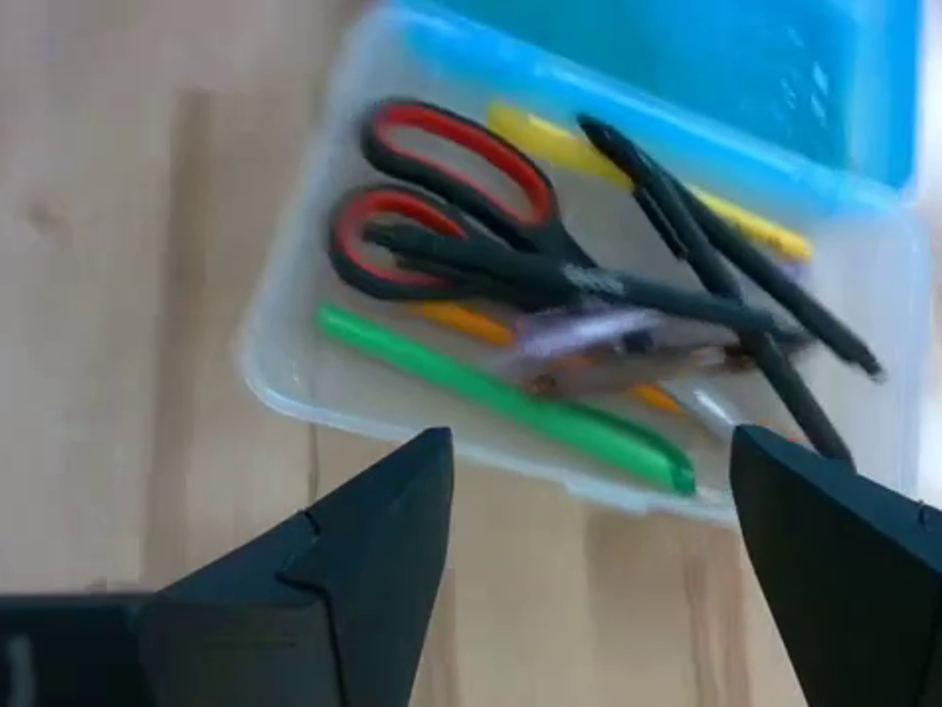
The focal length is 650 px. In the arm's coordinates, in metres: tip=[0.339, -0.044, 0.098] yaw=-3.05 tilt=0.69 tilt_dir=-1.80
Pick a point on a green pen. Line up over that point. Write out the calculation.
Green pen: pixel (509, 403)
Where the gripper would land: (495, 502)
Gap right in the picture ≈ 0.002 m
Gap up in the picture ≈ 0.031 m
Picture right, in the arm's axes = (cos(yaw), sin(yaw)) = (cos(-3.05), sin(-3.05)) = (-0.996, -0.091)
Picture up, in the arm's axes = (-sin(yaw), cos(yaw)) = (0.091, -0.996)
Move = gap right × picture right + gap up × picture up = 0.002 × (-0.996, -0.091) + 0.031 × (0.091, -0.996) = (0.001, -0.031) m
Goal = tip + move = (0.339, -0.044) + (0.001, -0.031) = (0.340, -0.075) m
Length of the move = √(0.001² + (-0.031)²) = 0.031 m
Lined up already (within 0.02 m)? 0.031 ≥ 0.02, so no
